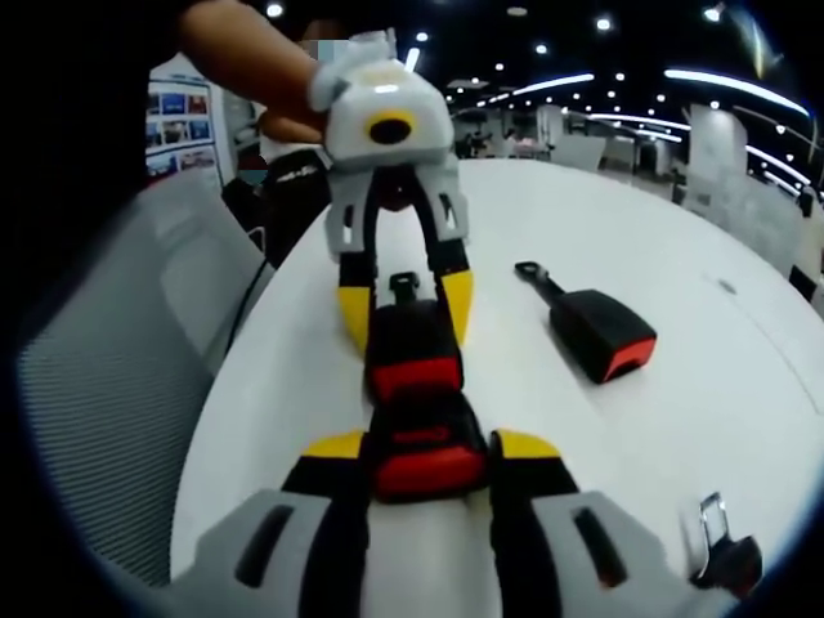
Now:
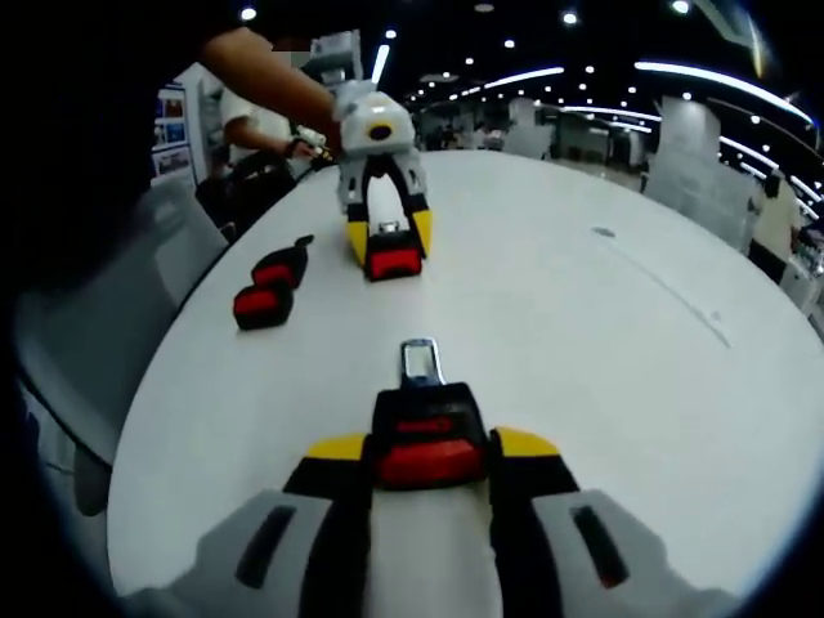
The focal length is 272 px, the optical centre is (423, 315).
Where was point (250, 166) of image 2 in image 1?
[284, 167]
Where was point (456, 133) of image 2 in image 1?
[485, 140]
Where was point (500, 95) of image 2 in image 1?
[527, 102]
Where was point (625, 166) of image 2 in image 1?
[651, 175]
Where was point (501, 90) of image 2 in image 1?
[529, 97]
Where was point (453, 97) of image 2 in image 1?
[481, 103]
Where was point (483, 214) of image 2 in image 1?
[621, 253]
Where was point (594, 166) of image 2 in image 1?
[623, 176]
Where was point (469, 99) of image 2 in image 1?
[496, 106]
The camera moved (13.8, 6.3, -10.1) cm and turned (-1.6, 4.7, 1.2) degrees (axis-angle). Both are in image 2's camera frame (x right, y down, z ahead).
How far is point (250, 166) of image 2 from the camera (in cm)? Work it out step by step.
In image 1: (284, 167)
Lens distortion: too large to triangulate
Estimated depth ≈ 93.6 cm
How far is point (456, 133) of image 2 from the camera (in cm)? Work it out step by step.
In image 1: (485, 140)
Lens distortion: too large to triangulate
Estimated depth ≈ 518.2 cm
